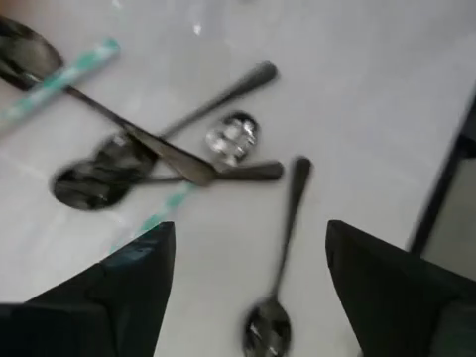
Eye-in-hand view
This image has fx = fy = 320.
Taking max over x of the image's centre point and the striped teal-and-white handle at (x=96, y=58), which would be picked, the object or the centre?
The centre.
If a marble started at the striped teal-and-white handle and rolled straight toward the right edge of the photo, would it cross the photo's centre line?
Yes.
